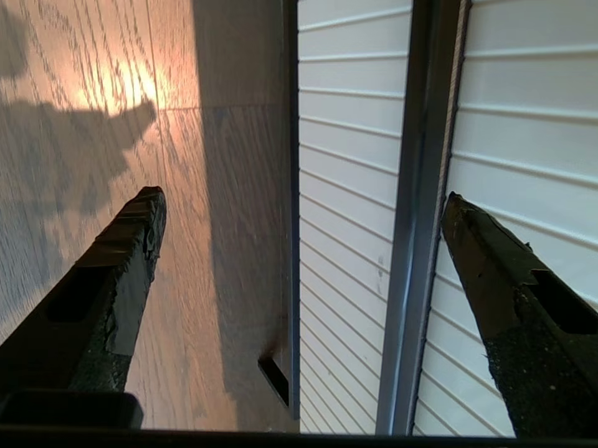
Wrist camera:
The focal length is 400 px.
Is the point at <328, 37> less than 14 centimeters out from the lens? no
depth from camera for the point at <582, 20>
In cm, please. ~13.8 centimeters
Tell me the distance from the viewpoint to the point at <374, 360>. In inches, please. ~11.0 inches
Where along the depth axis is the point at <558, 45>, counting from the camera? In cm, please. ~14.6 centimeters
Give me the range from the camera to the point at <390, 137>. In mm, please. ~223 millimeters
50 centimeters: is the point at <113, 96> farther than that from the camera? no
